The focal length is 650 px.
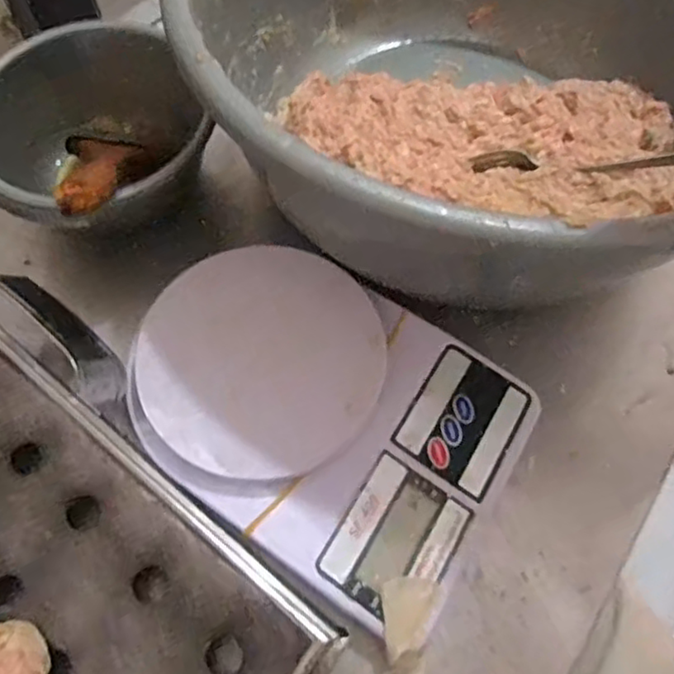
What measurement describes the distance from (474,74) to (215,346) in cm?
30.2

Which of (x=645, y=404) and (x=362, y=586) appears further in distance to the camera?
(x=645, y=404)

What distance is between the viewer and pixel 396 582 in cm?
33.6

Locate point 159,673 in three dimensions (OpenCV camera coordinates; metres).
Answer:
(-0.081, 0.149, 0.323)

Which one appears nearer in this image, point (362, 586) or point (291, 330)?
point (362, 586)

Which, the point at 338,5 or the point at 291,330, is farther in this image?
the point at 338,5

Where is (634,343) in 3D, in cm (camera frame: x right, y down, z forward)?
(18.1, 0.1, 40.5)

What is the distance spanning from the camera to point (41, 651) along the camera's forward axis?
1.031 ft

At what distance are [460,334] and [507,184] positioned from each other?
0.309 feet

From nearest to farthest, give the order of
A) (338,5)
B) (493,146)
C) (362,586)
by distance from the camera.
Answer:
(362,586)
(493,146)
(338,5)

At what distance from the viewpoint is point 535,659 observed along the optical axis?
0.350 meters

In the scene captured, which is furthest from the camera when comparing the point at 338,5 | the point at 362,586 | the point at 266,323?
the point at 338,5

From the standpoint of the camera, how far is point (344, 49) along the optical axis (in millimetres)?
507

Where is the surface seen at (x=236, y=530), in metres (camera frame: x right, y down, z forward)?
(-0.050, 0.093, 0.342)

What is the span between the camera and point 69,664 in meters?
0.322

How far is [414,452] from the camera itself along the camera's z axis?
362 millimetres

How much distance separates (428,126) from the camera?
0.413 meters

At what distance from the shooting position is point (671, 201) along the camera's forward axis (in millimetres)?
382

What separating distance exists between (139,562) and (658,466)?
0.940 ft

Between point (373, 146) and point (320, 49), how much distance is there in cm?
14.4

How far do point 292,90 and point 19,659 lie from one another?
37.9cm

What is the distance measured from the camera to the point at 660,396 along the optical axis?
401 mm

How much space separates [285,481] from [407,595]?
0.256 ft
